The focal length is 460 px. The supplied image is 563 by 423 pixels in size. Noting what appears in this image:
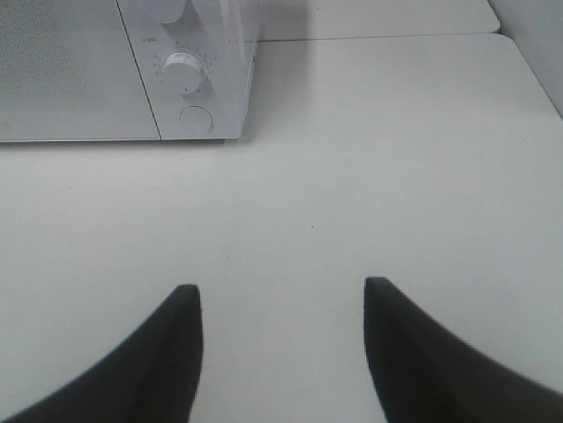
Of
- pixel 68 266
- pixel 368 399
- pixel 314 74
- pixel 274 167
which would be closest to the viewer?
pixel 368 399

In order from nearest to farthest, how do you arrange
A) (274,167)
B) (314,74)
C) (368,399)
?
1. (368,399)
2. (274,167)
3. (314,74)

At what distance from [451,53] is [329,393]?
506 millimetres

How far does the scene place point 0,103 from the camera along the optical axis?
496mm

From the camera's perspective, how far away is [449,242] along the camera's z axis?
44.3 cm

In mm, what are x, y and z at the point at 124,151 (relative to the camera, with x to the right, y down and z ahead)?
(-185, -71, 545)

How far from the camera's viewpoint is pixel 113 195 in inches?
19.65

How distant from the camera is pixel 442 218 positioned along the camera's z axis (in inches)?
18.20

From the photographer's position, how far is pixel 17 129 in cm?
52.6

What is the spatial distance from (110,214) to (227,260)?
5.53 inches

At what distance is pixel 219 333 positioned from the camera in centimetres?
39.2

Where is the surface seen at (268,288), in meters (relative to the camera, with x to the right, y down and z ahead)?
(-0.012, 0.069, 0.417)

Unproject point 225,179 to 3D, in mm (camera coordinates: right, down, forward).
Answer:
(-62, -35, 508)

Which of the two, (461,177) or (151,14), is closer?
(151,14)

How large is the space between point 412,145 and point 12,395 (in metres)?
0.45

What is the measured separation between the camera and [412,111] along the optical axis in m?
0.57

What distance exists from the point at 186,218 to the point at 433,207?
25.0 cm

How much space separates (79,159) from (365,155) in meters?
0.33

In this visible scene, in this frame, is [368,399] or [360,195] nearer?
[368,399]

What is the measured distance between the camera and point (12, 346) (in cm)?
39.1

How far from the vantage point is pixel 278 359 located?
376 mm

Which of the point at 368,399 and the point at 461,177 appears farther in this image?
the point at 461,177

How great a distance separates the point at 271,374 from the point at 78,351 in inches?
6.27
